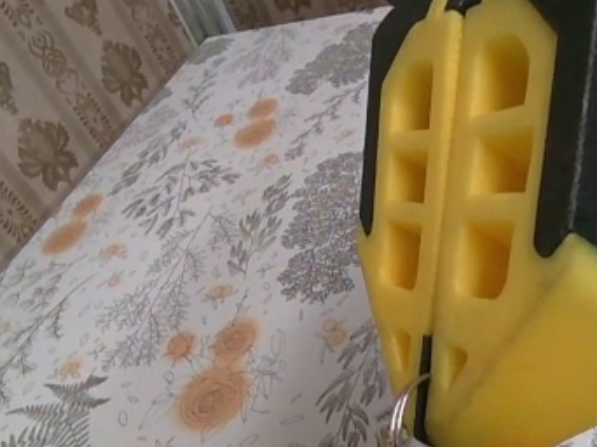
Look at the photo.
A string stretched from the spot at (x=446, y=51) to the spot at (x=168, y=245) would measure 17.7 inches.
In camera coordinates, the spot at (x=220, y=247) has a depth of 19.7 inches.
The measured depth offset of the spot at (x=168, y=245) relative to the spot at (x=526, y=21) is 17.6 inches.
